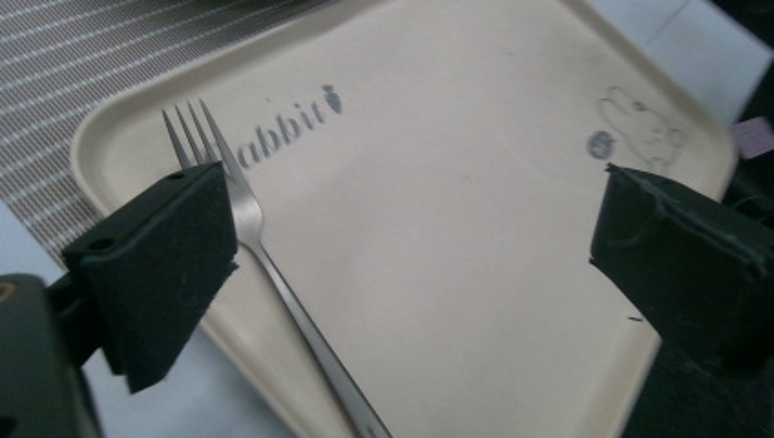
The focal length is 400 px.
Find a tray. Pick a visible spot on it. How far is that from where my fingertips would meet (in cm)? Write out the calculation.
Where the fingertips would meet: pixel (404, 202), depth ≈ 10.8 cm
Tray: pixel (428, 119), depth ≈ 24.1 cm
Forward = object depth - fingertip depth = 24.1 - 10.8 = 13.3 cm
Right of the fingertips ≈ 2.0 cm
Down from the fingertips ≈ -5.6 cm
Straight-line distance = sqrt(forward^2 + right^2 + down^2) = sqrt(13.3^2 + 2.0^2 + (-5.6)^2) = 14.6 cm
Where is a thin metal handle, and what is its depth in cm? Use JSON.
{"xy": [320, 347], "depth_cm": 16.8}
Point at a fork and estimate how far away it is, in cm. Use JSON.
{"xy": [251, 205], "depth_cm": 18.6}
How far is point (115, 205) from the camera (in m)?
0.167
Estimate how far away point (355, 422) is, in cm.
16.1
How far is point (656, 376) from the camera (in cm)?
23.2
